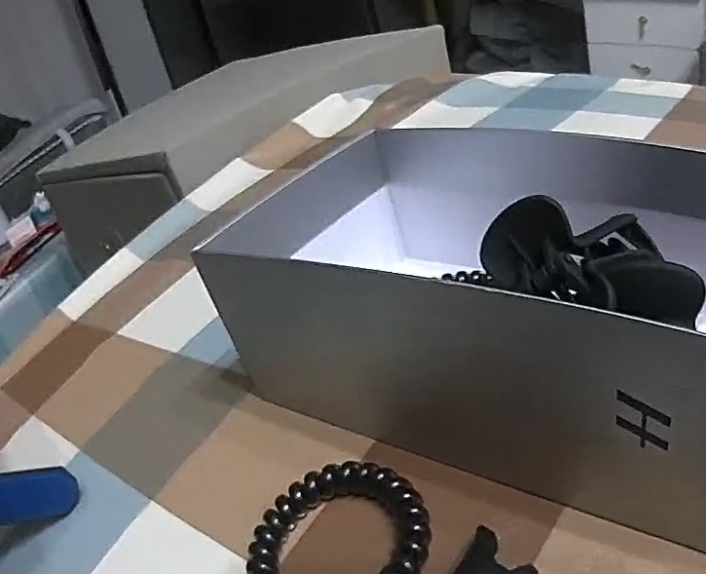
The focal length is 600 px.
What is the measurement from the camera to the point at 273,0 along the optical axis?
2.103 meters

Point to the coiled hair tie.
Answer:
(342, 544)

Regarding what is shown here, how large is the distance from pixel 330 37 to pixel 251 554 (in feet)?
6.973

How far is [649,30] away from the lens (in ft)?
4.541

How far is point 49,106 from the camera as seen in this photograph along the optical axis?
2963mm

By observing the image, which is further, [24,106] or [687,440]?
[24,106]

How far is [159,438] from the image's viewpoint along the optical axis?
0.717ft

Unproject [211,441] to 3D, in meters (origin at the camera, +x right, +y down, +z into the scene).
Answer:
(-0.051, 0.052, 0.206)

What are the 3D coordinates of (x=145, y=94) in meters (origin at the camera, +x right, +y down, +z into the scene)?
(-1.100, -1.057, 2.928)

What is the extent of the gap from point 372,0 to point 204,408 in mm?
1919

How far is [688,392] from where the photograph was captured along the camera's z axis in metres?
0.095

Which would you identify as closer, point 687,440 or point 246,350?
point 687,440

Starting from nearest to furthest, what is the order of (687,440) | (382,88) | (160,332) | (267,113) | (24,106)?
(687,440)
(160,332)
(267,113)
(382,88)
(24,106)

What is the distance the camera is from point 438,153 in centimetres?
22.5

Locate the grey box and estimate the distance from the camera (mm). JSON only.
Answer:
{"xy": [559, 387], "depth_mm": 117}

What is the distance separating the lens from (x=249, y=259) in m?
0.167

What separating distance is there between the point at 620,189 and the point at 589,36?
159.2 cm

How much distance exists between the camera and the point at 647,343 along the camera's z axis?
0.097 meters

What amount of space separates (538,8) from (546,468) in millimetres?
2003
